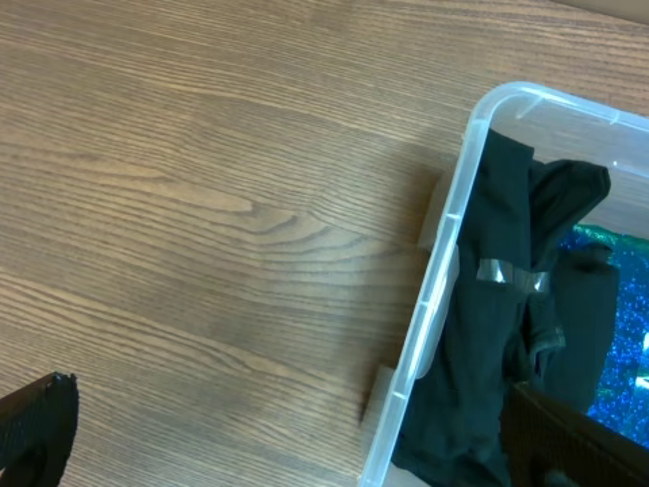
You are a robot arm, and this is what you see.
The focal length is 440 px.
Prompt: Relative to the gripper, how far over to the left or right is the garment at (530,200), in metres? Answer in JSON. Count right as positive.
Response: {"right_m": 0.161}

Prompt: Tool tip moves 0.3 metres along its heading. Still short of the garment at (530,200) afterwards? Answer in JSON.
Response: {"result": false}

